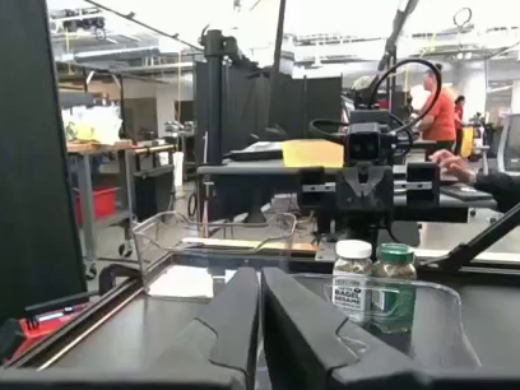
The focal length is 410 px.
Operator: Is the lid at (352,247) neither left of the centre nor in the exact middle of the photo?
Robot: yes
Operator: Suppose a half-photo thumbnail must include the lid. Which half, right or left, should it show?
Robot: right
